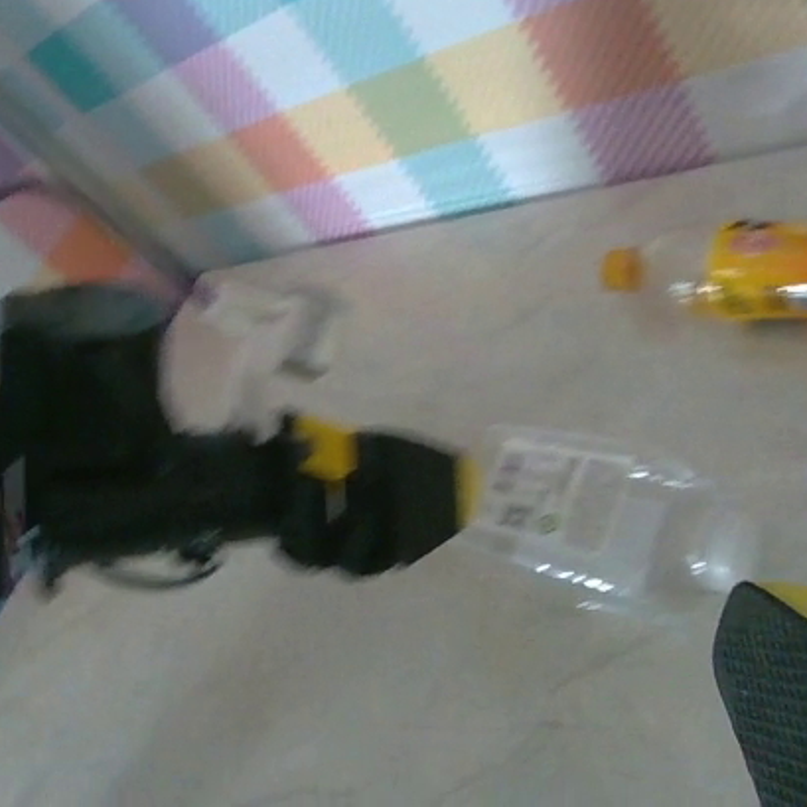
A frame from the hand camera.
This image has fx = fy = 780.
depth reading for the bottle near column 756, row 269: 44.0 centimetres
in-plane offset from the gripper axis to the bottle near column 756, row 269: right by 24.6 centimetres, then down by 8.7 centimetres
